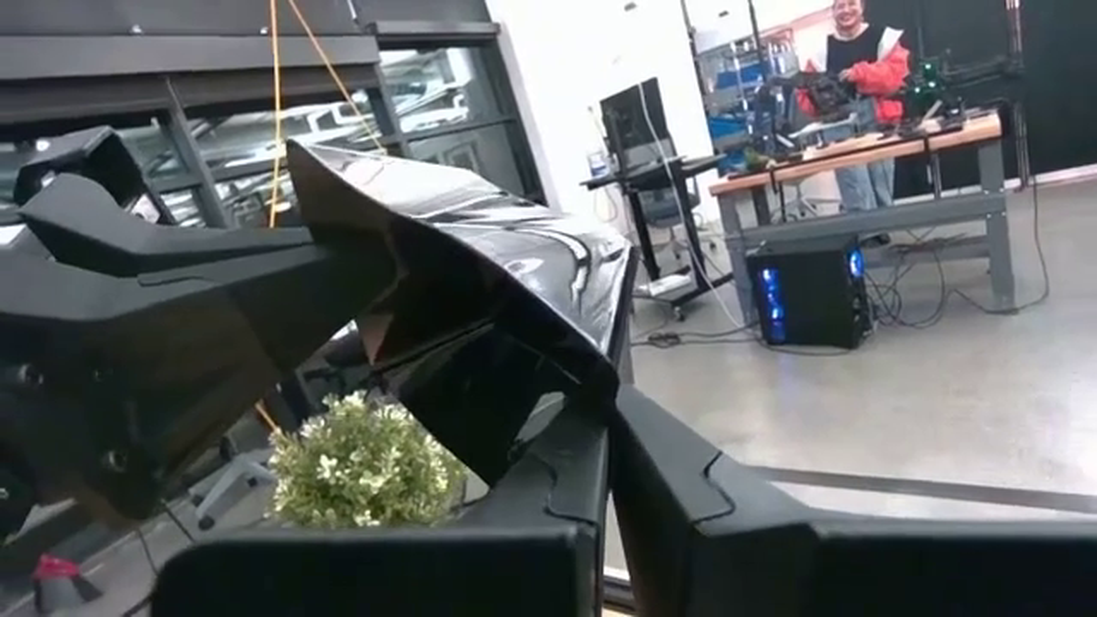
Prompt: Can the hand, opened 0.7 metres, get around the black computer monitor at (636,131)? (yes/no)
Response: Yes

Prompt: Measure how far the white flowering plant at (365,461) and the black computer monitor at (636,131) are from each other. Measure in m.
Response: Close to 3.108 metres.

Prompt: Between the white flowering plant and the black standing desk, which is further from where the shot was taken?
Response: The black standing desk, I'd say.

